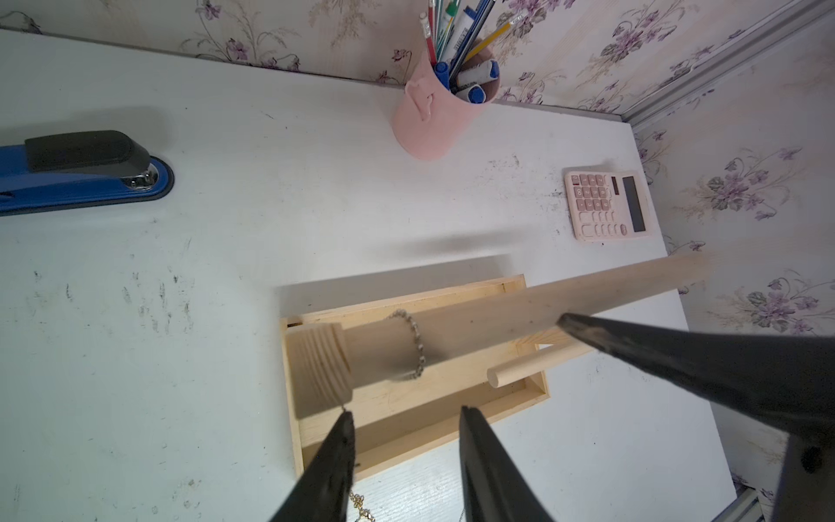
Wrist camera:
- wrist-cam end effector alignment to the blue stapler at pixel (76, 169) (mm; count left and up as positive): (258, 43)
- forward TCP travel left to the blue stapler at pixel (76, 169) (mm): 167
